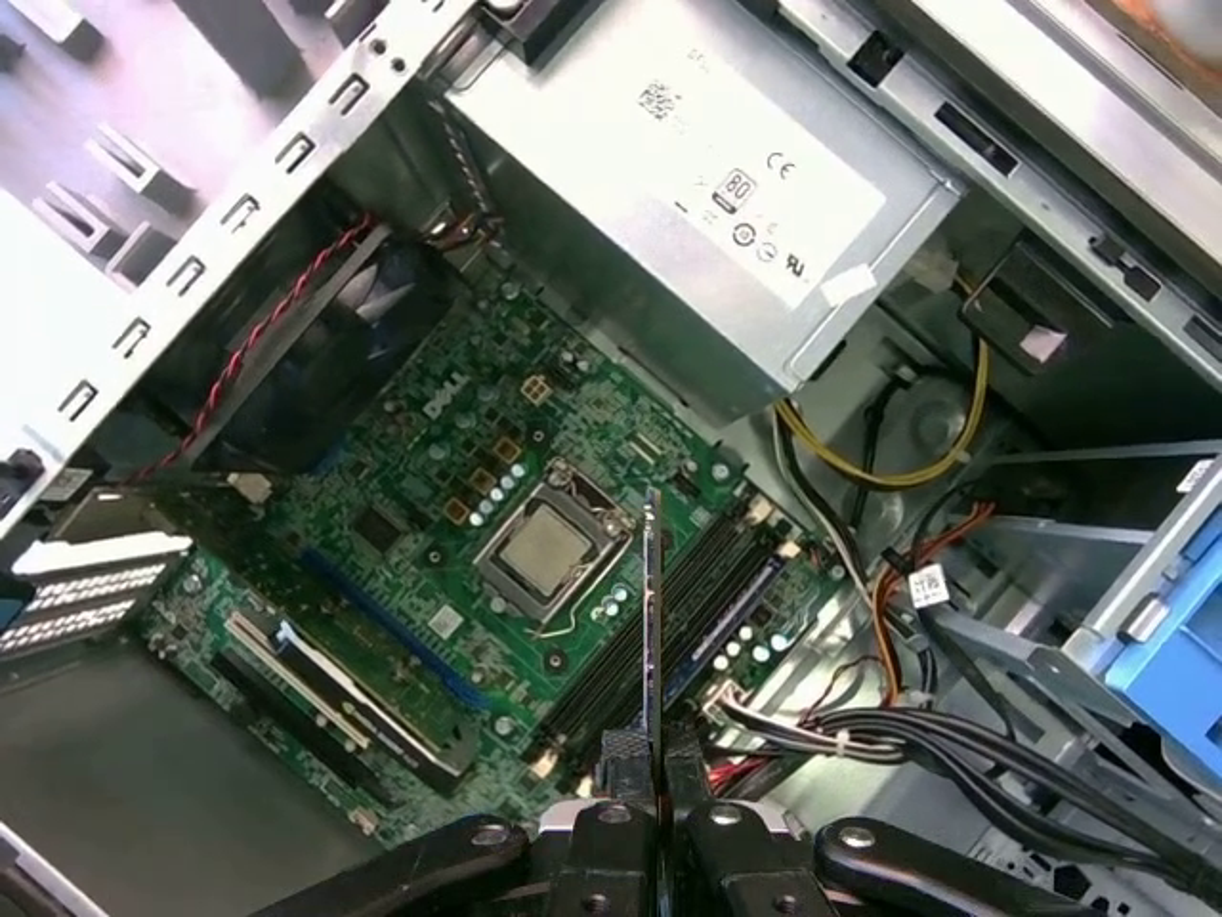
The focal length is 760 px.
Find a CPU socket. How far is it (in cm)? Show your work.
Pixel: (566, 535)
Edge pixels: (508, 600), (601, 491)
Size in the image = √((601 - 508)² + (600 - 491)²) = 143 px
Actual size ≈ 6.6 cm
Distance from the camera = focal length · actual size / size in the image = 760 · 6.6 / 143 = 35.1 cm
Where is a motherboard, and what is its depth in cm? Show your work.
Pixel: (413, 619)
Edge pixels: (246, 724), (699, 435)
Size in the image = √((699 - 246)² + (724 - 435)²) = 537 px
Actual size ≈ 25.1 cm
Distance from the camera = focal length · actual size / size in the image = 760 · 25.1 / 537 = 35.5 cm
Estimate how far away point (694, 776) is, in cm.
13.5
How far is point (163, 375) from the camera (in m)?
0.214
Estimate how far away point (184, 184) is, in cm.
36.6
